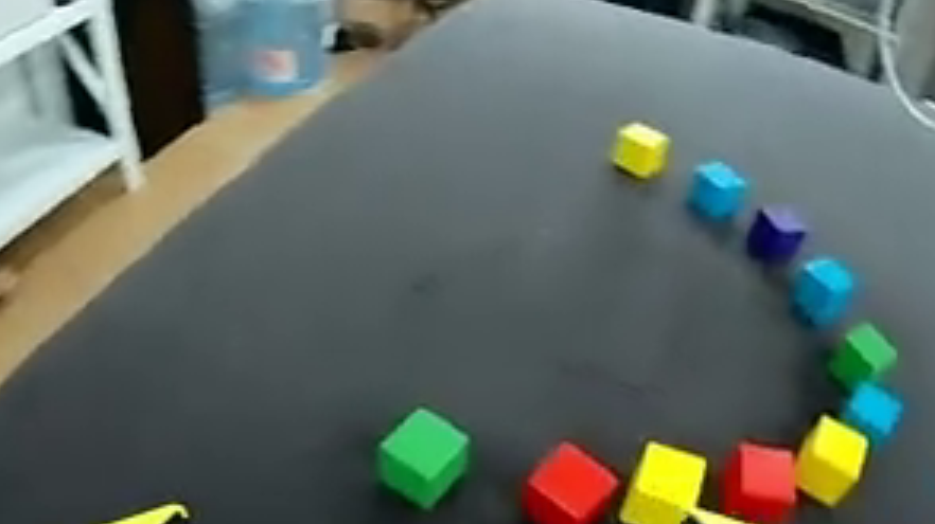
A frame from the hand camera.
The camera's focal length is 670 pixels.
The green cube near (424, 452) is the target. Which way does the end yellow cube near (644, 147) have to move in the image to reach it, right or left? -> left
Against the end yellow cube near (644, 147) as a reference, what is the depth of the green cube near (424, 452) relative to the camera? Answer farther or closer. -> closer
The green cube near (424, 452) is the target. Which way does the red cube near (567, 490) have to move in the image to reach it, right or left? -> left
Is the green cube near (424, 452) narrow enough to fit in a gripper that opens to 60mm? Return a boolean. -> true
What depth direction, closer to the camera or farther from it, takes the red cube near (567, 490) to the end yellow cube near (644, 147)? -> farther
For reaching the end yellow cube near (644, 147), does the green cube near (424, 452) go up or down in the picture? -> up
